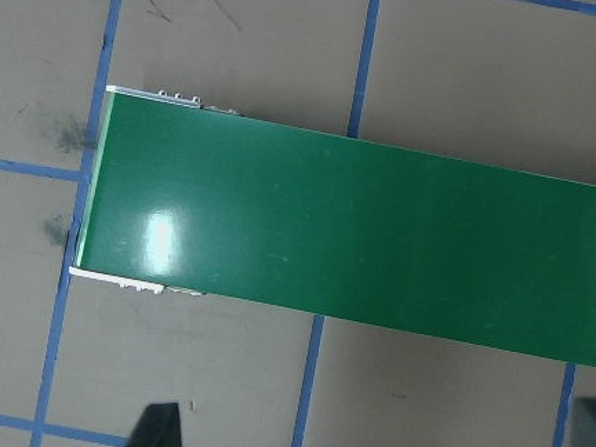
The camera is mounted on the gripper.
Estimate the camera's range to pixel (444, 329). Report lengths in inches.
Answer: Approx. 20.7 in.
Could you estimate how far pixel (526, 84) is from the camera (inches)?
Answer: Approx. 23.1 in.
What's the distance from my viewpoint to pixel (319, 359) (inches)?
Answer: Approx. 23.8 in.
From pixel (526, 84), how far is pixel (126, 439) (inches)?
Answer: Approx. 19.7 in.
Estimate how far from the lens pixel (250, 100) is. Report lengths in inches.
Answer: Approx. 23.5 in.
Length of the straight line joining pixel (444, 329) and pixel (250, 100) (inches)?
Answer: Approx. 10.7 in.
Given 10 in, is pixel (29, 330) nearer the camera than that? (Y/N)
Answer: N.
How far does the camera sit from pixel (410, 101) (inches)?
Answer: Approx. 23.3 in.
